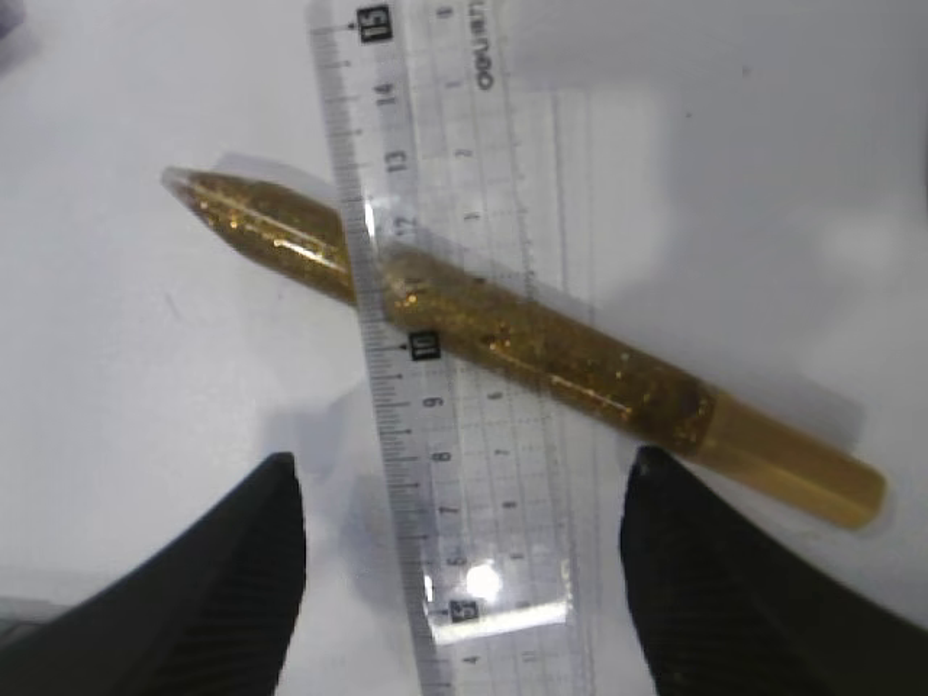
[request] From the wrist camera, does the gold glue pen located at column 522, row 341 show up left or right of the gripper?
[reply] Right
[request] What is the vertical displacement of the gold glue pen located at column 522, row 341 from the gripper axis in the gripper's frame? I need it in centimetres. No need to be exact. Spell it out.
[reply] Up: two centimetres
